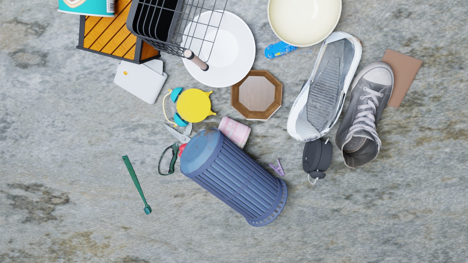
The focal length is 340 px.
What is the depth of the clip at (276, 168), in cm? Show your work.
Edges: (277, 159), (283, 175)
Physical size parallel to the image plane ≈ 4.7 cm
Size in the image = √((283 - 277)² + (175 - 159)²) = 17 px
Distance = focal length · physical size / size in the image = 340 · 4.7 / 17 = 94.0 cm
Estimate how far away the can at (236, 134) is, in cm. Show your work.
Edges: (218, 125), (247, 139)
Physical size parallel to the image plane ≈ 8.0 cm
Size in the image = √((247 - 218)² + (139 - 125)²) = 32 px
Distance = focal length · physical size / size in the image = 340 · 8.0 / 32 = 85.0 cm
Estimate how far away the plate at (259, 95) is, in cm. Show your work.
Edges: (230, 95), (282, 95)
Physical size parallel to the image plane ≈ 12.6 cm
Size in the image = 282 - 230 = 52 px
Distance = focal length · physical size / size in the image = 340 · 12.6 / 52 = 82.4 cm
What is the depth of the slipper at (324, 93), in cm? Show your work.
Edges: (352, 35), (301, 141)
Physical size parallel to the image plane ≈ 27.4 cm
Size in the image = √((352 - 301)² + (141 - 35)²) = 118 px
Distance = focal length · physical size / size in the image = 340 · 27.4 / 118 = 78.9 cm
